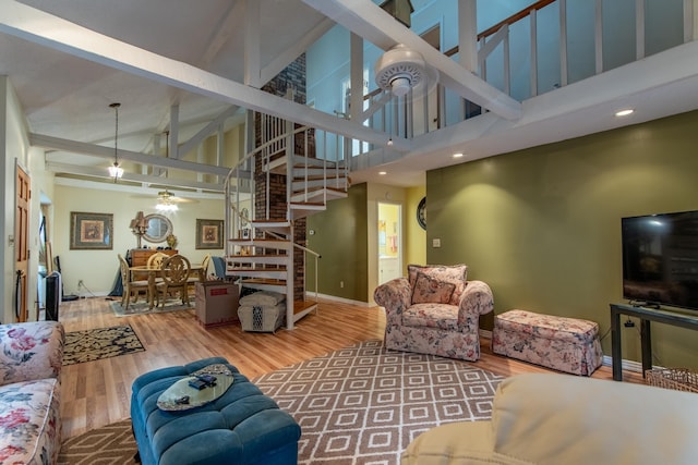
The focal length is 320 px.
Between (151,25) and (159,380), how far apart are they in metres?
3.10

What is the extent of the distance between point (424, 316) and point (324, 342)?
1288mm

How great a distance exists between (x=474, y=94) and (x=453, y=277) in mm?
2142

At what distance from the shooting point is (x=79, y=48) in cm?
179

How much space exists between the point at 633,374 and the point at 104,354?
5.30m

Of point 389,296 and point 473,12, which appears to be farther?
point 389,296

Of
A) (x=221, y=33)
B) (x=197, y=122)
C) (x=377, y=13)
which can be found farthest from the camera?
(x=197, y=122)

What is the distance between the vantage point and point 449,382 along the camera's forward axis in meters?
2.74

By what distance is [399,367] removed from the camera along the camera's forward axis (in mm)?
3074

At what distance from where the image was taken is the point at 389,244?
270 inches

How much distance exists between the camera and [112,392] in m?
2.65

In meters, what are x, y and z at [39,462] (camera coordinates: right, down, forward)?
(-1.22, 0.91, 1.26)

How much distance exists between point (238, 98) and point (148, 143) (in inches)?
257

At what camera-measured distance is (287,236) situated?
4.50 m

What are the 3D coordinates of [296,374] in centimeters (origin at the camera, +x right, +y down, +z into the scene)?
(-49, 131, 296)

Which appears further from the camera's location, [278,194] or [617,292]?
[278,194]

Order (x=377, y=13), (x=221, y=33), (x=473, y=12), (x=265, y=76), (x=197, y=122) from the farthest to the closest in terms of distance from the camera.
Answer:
(x=197, y=122) > (x=265, y=76) > (x=221, y=33) > (x=473, y=12) > (x=377, y=13)

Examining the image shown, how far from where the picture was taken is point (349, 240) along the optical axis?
6090 millimetres

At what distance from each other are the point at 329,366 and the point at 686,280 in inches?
116

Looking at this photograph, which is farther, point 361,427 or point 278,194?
point 278,194

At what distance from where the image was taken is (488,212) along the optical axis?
4.07 m

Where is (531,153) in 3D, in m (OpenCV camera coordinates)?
(2.09, -0.91, 3.68)

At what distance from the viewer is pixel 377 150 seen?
4.58 m
